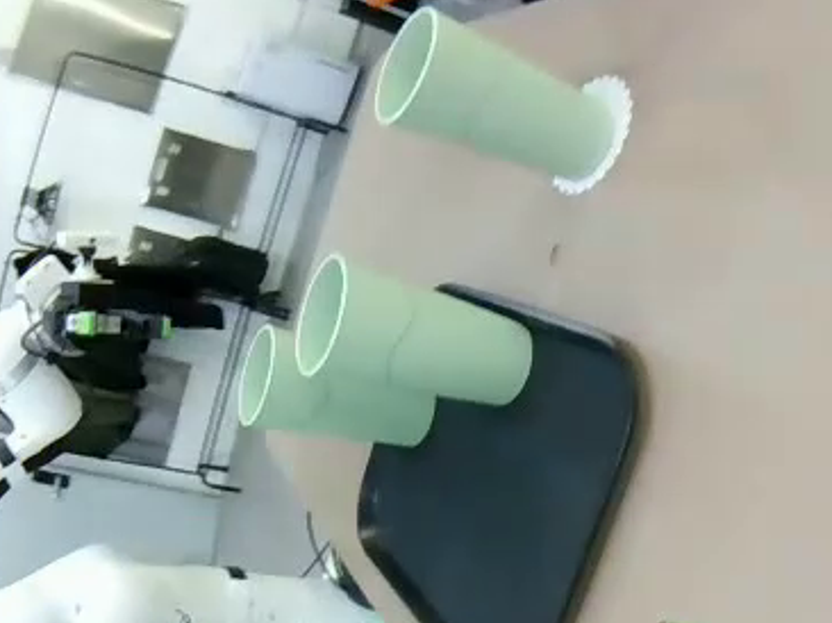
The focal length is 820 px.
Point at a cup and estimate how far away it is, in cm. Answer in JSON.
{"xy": [385, 330], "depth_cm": 53.9}
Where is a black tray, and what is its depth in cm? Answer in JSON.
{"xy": [480, 519], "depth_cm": 62.3}
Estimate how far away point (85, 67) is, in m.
3.704
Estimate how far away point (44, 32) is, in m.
3.564
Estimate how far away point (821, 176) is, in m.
0.389
